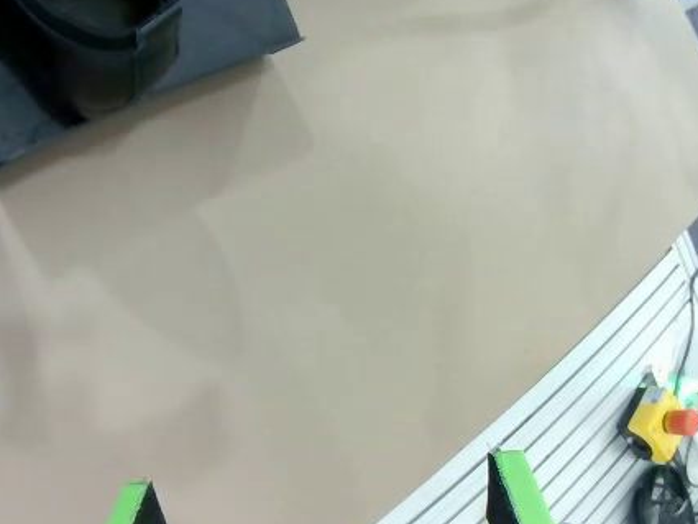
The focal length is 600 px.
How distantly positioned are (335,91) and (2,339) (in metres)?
0.305

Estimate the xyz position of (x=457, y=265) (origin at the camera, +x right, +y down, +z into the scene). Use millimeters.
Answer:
(89, 2, 487)

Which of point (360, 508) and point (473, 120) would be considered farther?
point (473, 120)

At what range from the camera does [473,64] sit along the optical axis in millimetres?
531

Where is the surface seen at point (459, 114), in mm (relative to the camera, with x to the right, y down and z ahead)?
(98, -132, 513)

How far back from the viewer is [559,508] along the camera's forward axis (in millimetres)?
680

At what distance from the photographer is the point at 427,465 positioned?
17.58 inches

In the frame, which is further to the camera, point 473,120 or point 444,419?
point 473,120

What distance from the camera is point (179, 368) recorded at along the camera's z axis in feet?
1.232

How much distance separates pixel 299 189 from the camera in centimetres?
43.3

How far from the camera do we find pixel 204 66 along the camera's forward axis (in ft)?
1.147

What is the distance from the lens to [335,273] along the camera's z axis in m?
0.437

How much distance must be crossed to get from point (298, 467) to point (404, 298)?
15.2cm

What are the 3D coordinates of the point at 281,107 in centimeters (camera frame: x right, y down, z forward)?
(-5.0, -11.7, 43.8)

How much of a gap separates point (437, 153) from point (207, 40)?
0.223 metres

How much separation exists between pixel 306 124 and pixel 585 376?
505mm

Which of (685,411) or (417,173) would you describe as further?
(685,411)

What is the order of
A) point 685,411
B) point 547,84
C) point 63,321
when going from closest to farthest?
point 63,321, point 547,84, point 685,411

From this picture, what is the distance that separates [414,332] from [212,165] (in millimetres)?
198

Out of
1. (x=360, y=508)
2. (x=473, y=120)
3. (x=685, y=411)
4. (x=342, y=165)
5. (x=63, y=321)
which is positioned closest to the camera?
(x=63, y=321)

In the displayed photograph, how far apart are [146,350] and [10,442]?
10.9 cm

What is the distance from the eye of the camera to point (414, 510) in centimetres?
59.0

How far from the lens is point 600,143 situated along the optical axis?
0.598 meters
